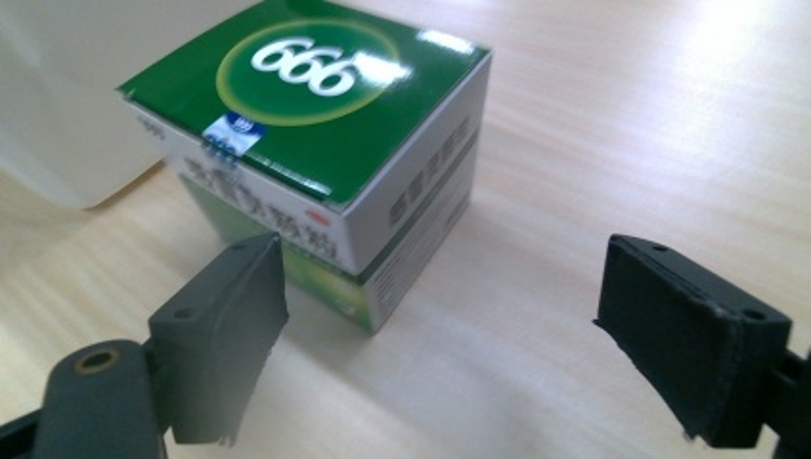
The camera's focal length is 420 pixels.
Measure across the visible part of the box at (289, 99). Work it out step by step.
True size ~ 11.2 cm
Endpoints: (195, 38), (461, 212)
Size in the image = sqrt((461 - 195)**2 + (212 - 38)**2) = 318 px
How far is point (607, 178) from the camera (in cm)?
19.5
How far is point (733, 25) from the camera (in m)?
0.264
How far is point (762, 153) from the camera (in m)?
0.202
